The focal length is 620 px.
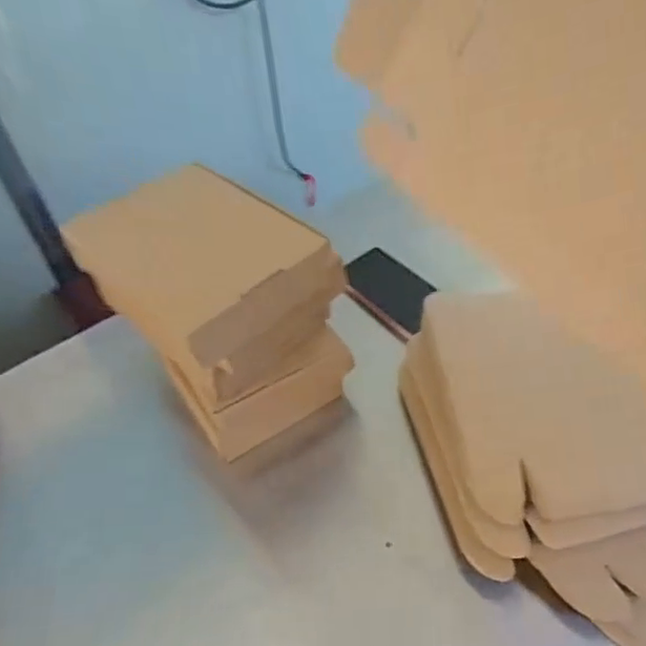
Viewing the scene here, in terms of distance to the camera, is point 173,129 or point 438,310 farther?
point 173,129

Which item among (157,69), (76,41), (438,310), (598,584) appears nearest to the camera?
(598,584)

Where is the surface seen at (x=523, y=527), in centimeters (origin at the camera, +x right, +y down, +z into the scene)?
(16.3, 16.6, 49.3)

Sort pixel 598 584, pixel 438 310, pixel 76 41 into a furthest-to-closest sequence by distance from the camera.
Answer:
pixel 76 41 → pixel 438 310 → pixel 598 584

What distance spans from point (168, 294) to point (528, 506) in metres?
0.368

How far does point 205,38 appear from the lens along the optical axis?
1263 millimetres

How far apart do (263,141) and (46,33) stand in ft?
1.582

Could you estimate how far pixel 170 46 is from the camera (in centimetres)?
124.9

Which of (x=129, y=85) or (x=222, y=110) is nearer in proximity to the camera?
(x=129, y=85)

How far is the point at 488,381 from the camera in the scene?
51.1cm

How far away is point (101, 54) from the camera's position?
1182mm

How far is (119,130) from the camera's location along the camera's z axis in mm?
1290

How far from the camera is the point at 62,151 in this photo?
122.4 cm

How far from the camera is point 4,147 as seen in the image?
3.849ft

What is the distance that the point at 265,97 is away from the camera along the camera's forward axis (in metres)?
1.372

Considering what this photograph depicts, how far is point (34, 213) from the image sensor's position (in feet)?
4.167

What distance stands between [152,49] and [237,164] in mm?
304

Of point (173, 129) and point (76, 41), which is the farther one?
point (173, 129)

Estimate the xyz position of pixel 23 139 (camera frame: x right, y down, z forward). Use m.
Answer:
(-0.541, -0.333, 1.175)

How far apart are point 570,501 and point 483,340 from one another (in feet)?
0.475

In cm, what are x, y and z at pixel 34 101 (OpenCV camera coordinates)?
(-51.0, -39.2, 114.6)

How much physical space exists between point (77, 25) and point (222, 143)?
1.225 feet

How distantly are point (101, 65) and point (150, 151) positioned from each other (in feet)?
0.655
